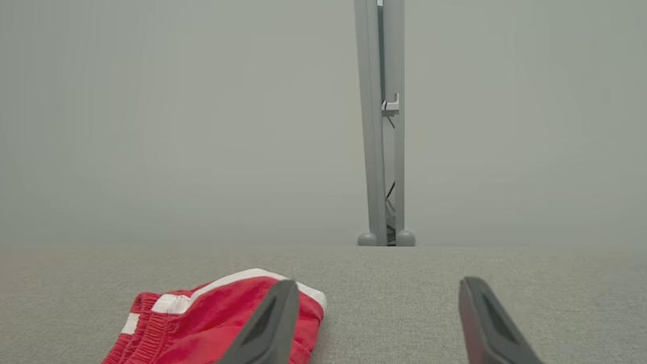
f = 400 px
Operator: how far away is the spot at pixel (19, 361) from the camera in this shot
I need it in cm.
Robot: 34.4
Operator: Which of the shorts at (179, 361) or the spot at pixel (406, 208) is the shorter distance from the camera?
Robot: shorts at (179, 361)
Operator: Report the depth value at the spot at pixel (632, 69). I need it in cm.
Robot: 58.5
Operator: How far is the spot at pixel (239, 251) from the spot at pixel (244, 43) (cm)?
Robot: 36.3
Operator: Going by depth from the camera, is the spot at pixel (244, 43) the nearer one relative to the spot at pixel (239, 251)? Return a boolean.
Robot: false
